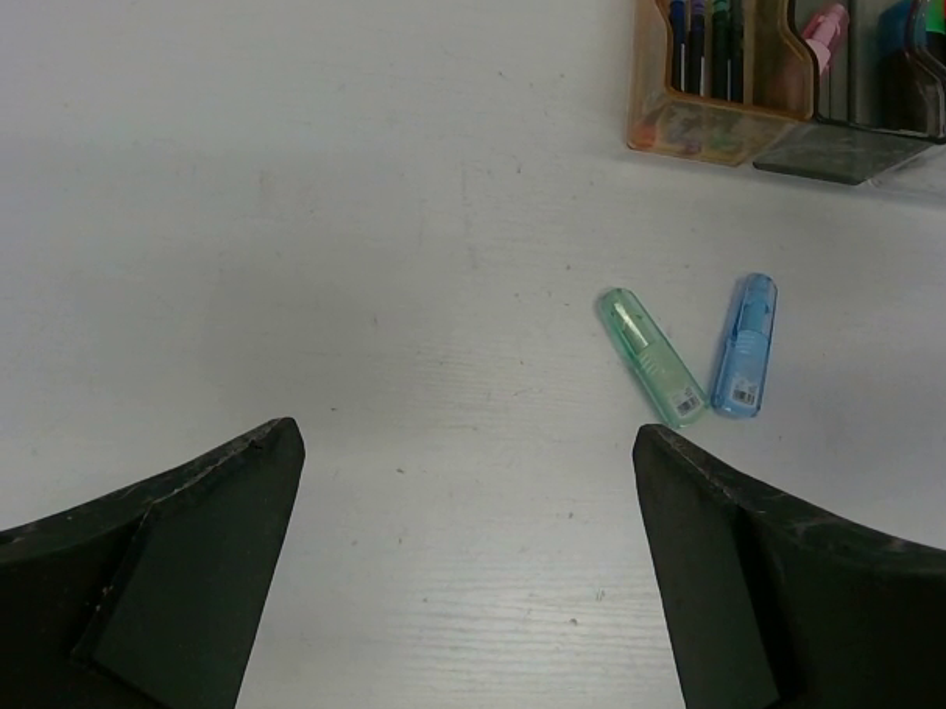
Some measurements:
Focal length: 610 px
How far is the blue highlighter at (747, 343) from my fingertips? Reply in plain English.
Straight-line range from the fingertips to the blue highlighter at (747, 343): 24.9 cm.

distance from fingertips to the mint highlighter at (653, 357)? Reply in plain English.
The mint highlighter at (653, 357) lies roughly 21.1 cm from the fingertips.

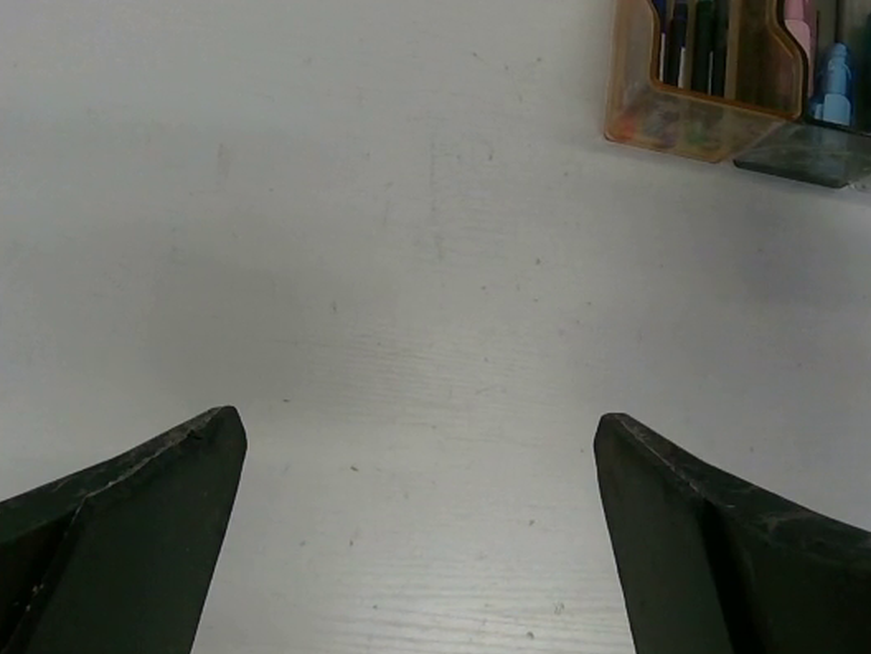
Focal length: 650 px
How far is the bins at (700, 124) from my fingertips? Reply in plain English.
Straight-line range from the fingertips to the bins at (700, 124): 26.9 cm.

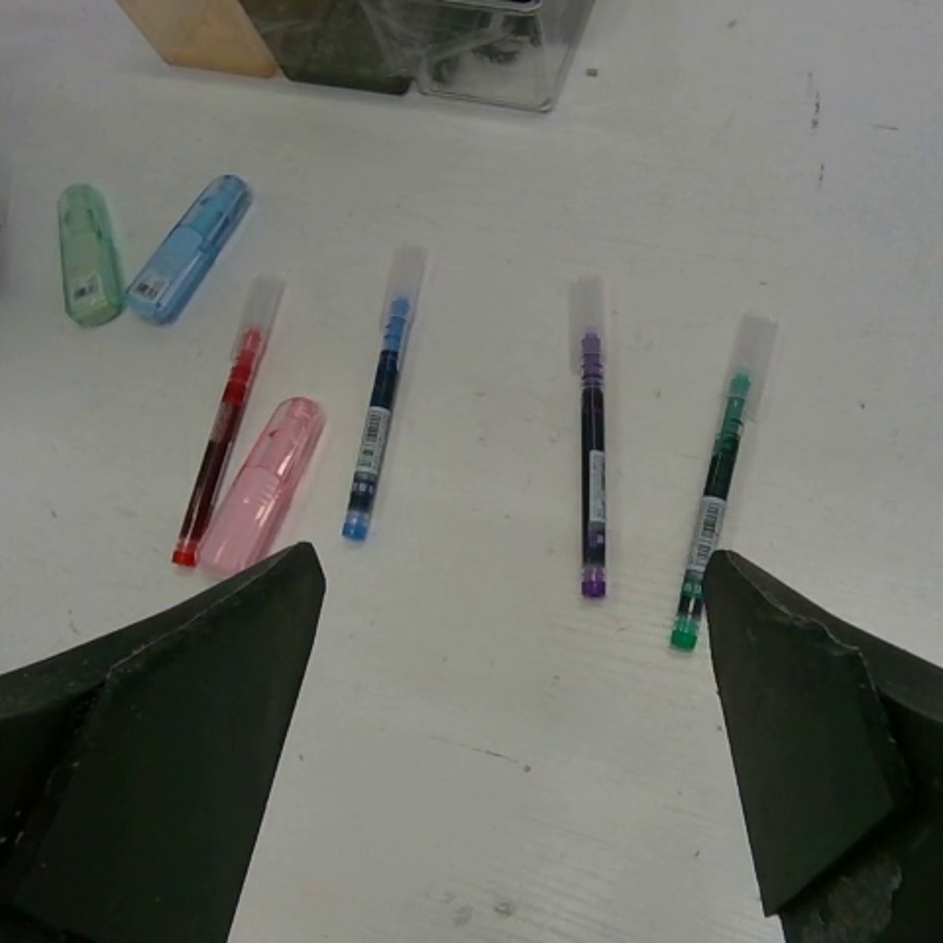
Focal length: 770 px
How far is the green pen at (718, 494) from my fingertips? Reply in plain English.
Straight-line range from the fingertips to the green pen at (718, 494): 17.2 cm.

